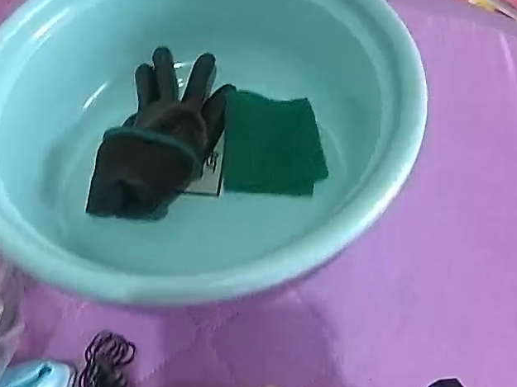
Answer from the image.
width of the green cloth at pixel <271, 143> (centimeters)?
Looks like 6.5 cm.
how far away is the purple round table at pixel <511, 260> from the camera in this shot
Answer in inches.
I'd estimate 11.3 in.
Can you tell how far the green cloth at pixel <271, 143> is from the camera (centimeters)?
I'd estimate 33.5 cm.
